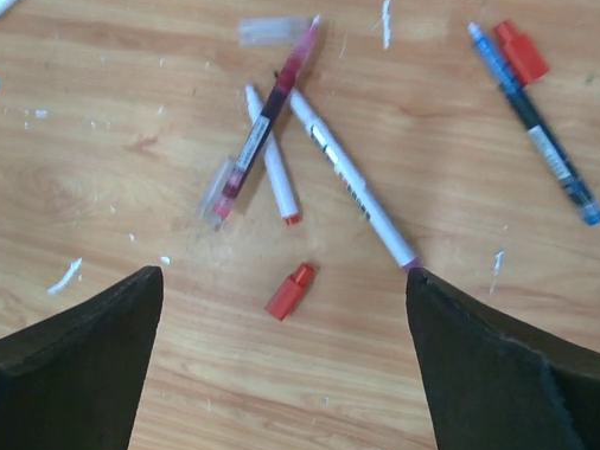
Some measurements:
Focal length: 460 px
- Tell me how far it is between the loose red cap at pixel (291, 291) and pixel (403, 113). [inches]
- 4.6 inches.
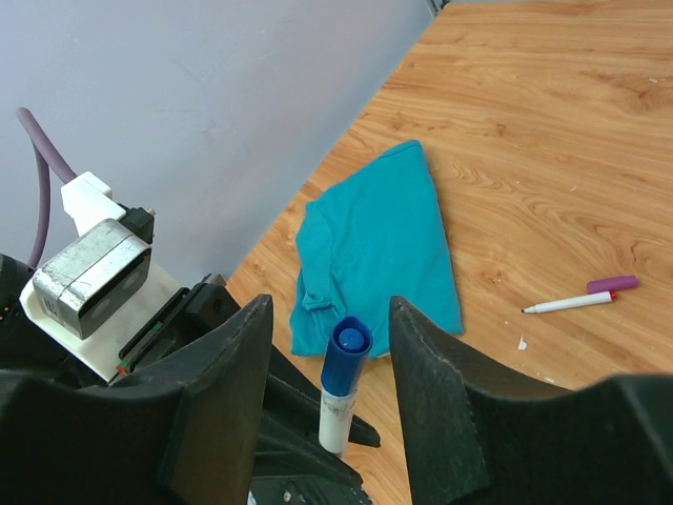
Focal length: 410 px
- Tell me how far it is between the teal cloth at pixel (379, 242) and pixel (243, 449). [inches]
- 18.3 inches.
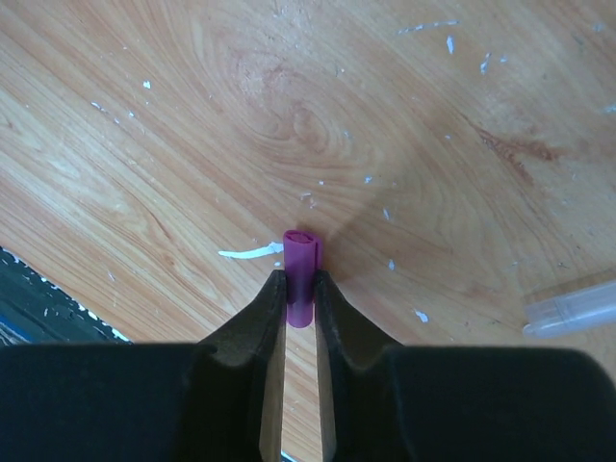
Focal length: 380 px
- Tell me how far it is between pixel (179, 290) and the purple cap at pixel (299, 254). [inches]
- 3.0 inches.
